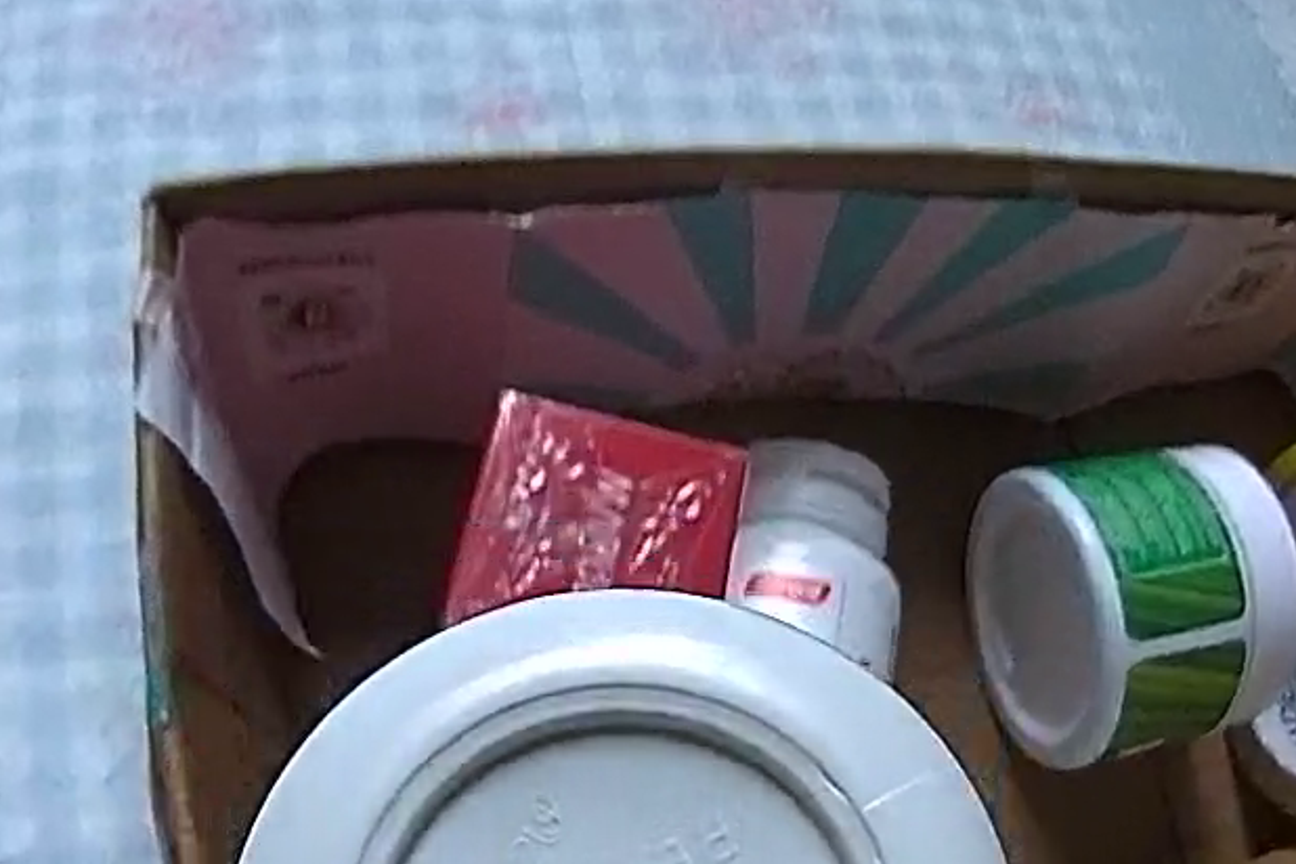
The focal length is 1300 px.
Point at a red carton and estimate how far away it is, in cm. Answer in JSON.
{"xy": [588, 498], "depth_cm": 19.3}
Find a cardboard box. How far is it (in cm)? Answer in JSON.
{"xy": [961, 319], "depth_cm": 28.6}
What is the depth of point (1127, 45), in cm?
38.7
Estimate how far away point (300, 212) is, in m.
0.216
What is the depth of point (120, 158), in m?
0.311
